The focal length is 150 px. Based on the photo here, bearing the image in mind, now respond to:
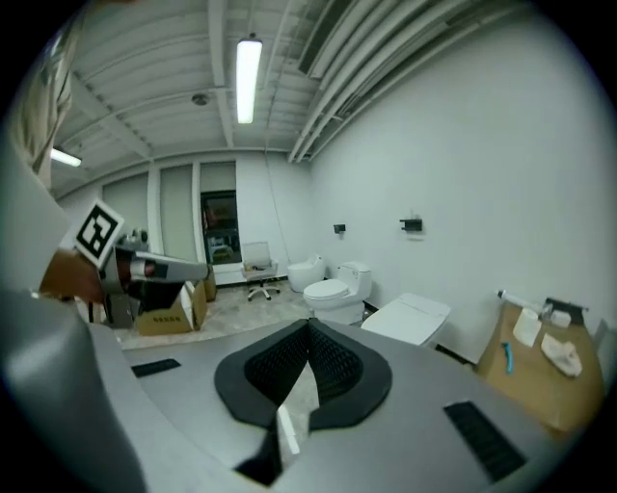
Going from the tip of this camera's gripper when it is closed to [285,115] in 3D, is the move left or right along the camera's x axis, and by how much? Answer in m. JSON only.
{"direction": "left", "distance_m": 0.352}

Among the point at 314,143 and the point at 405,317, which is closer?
the point at 405,317

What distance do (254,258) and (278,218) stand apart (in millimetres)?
924

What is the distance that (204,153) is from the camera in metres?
2.127

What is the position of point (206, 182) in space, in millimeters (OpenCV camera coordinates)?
(-1948, -1284, 2287)

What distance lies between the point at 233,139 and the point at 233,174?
66.1 cm

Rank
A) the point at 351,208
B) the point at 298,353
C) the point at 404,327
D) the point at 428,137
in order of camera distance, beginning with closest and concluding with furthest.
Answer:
the point at 298,353 < the point at 404,327 < the point at 428,137 < the point at 351,208

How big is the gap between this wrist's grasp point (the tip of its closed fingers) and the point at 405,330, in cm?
87.6

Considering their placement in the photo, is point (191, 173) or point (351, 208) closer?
point (351, 208)

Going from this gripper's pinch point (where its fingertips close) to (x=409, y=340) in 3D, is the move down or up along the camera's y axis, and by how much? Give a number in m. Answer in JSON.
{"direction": "down", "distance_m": 0.413}

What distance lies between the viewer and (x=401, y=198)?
3.810 feet

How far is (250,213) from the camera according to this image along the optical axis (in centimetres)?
258.3

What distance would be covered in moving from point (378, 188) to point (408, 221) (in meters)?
0.536

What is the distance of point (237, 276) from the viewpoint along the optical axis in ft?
8.512

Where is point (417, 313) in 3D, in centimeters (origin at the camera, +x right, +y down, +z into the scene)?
(70.5, 41.4, 78.3)

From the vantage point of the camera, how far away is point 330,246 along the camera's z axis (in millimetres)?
2507

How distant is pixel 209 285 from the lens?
1974 millimetres

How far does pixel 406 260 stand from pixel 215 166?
3.385m

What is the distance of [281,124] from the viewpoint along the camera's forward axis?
1.929 metres

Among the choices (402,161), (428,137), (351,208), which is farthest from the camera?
(351,208)

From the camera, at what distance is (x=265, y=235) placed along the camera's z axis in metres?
2.728

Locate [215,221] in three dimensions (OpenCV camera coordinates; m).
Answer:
(-1.751, -0.525, 2.416)

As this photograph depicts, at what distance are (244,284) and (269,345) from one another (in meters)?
2.927

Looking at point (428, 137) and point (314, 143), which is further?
point (314, 143)

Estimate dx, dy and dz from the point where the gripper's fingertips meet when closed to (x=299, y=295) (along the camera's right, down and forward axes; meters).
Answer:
(-0.158, 0.659, 2.137)

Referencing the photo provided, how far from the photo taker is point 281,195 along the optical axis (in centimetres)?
275.0

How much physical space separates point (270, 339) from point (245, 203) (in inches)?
113.22
